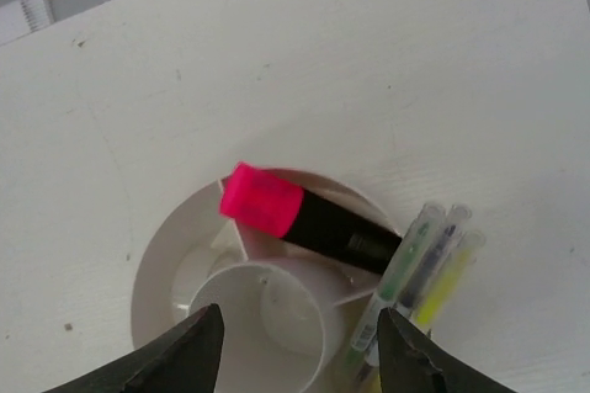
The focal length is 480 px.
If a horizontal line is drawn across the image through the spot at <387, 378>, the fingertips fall above it.
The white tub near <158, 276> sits 24.7 centimetres from the camera.
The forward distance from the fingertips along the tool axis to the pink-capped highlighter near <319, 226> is 8.2 centimetres.
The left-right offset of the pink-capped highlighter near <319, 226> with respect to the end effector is 0.6 centimetres right.
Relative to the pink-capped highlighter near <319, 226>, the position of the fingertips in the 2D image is lower.
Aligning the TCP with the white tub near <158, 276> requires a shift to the left.
